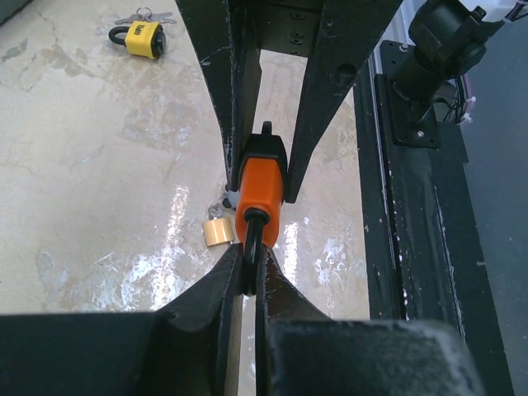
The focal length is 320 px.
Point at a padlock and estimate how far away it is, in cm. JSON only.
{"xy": [145, 40], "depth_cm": 39.7}
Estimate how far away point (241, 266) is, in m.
0.122
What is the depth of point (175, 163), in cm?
36.8
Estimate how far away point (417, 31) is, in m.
0.391
